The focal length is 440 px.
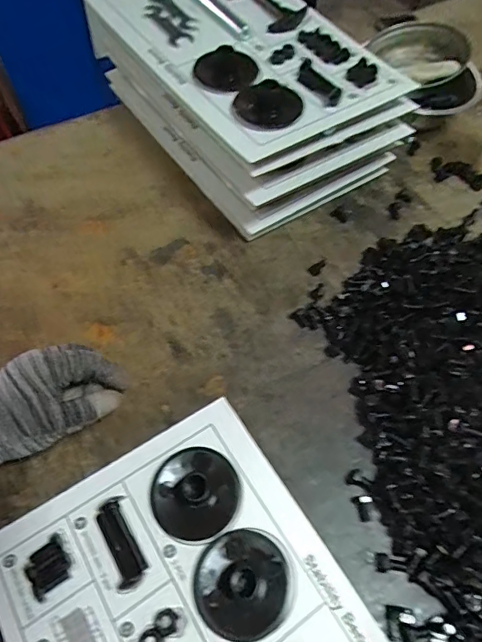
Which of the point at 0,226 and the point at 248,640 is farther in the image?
the point at 0,226

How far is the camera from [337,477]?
0.380 metres

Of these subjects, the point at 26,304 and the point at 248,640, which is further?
the point at 26,304

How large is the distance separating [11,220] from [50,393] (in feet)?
0.891

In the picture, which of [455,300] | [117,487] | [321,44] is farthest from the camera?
[321,44]

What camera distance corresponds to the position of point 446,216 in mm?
540

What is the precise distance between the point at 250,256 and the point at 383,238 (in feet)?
0.514

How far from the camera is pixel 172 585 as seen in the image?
0.332 m

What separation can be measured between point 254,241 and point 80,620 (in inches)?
15.21

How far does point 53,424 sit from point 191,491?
0.122 metres

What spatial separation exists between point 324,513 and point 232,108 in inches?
15.43

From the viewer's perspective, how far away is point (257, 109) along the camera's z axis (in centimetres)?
43.9

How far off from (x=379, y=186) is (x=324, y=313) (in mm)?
210

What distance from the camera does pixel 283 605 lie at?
12.91 inches

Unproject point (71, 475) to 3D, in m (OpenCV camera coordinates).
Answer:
(-0.144, 0.131, 0.376)

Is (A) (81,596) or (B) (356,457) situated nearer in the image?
(A) (81,596)

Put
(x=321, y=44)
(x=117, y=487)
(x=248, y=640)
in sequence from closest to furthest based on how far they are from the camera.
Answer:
(x=248, y=640) → (x=117, y=487) → (x=321, y=44)

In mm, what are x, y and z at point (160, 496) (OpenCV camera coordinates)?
(-66, 143, 360)

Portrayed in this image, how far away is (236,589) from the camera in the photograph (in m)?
0.330

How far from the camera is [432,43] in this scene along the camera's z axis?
637 millimetres

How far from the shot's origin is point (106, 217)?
522 mm

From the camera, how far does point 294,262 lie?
1.655 ft

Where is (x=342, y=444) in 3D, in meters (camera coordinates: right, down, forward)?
(0.091, 0.111, 0.397)
